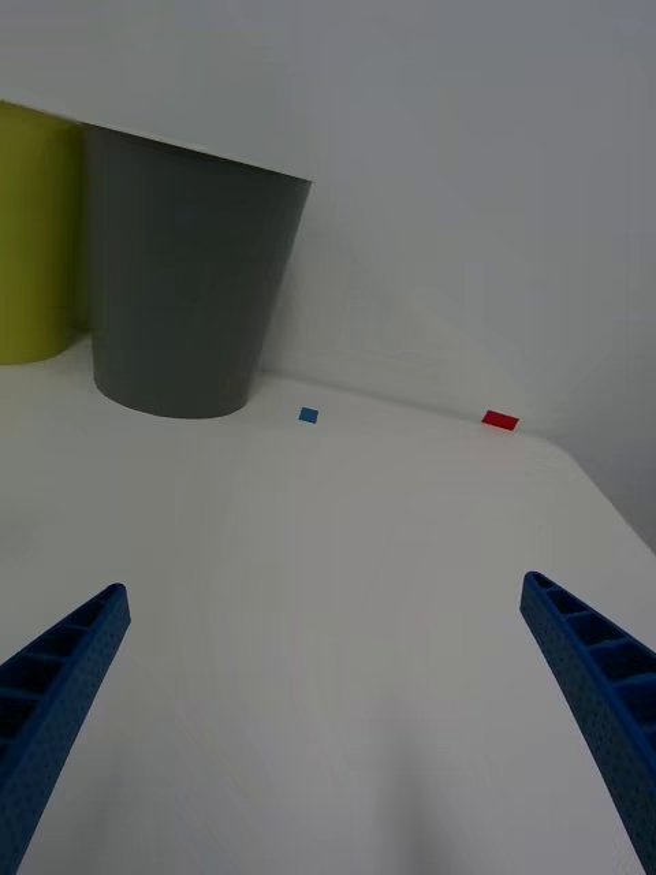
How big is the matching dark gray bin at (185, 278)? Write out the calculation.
Real span ≈ 22.6 cm
Edges: (133, 407), (199, 153)
Span in the image = √((199 − 133)² + (407 − 153)²) = 262 px
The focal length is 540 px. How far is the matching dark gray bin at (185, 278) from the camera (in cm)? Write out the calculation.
Distance = focal length × real span ÷ span in the image = 540 × 22.6 ÷ 262 = 46.6 cm
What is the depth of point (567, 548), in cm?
45.8
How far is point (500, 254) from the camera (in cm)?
61.2
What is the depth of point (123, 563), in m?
0.32
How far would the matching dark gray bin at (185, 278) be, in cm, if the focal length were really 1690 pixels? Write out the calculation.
Distance = focal length × real span ÷ span in the image = 1690 × 22.6 ÷ 262 = 145.8 cm
